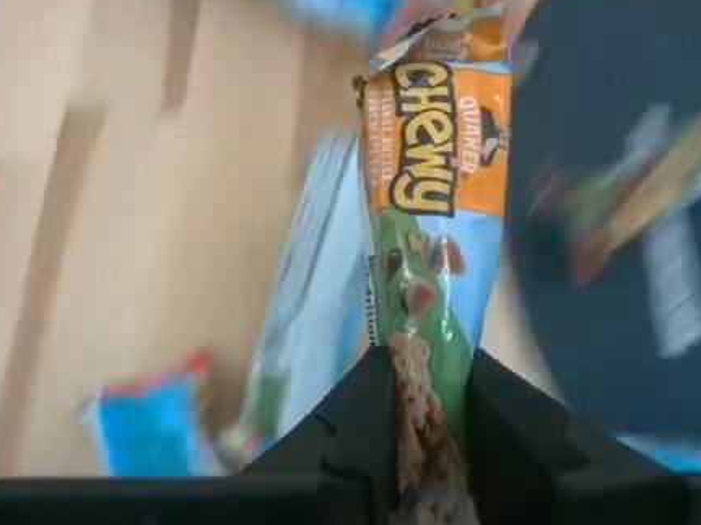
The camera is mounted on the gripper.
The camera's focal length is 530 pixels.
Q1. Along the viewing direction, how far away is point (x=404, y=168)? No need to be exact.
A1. Around 0.09 m.

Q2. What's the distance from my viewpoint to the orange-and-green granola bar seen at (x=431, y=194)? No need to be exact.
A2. Around 0.09 m.

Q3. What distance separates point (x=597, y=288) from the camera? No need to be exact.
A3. Around 0.19 m.

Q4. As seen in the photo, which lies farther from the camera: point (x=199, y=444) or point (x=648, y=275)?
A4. Point (x=648, y=275).

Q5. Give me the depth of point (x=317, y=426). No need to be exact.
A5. Around 0.07 m.

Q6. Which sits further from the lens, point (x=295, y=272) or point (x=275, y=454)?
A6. Point (x=295, y=272).

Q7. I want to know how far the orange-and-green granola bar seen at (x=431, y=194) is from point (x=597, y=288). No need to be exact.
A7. Around 0.13 m.

